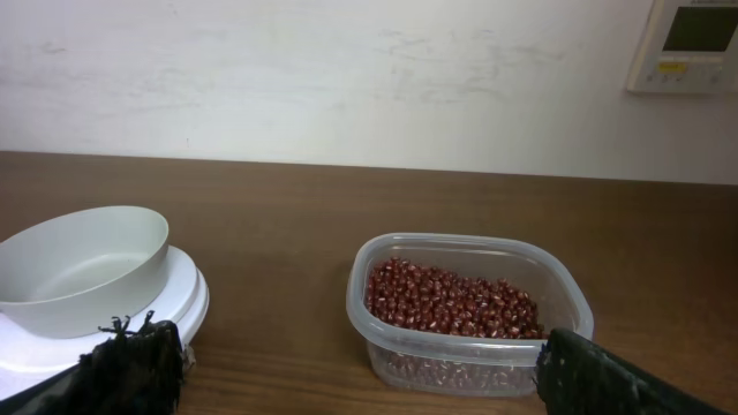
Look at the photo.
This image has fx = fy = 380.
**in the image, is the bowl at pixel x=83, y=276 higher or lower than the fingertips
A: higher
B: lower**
A

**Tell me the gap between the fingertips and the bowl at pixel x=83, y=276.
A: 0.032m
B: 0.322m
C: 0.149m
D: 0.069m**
B

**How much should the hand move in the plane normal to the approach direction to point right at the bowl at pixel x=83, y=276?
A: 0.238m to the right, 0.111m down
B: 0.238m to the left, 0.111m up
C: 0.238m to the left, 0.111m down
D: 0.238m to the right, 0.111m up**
C

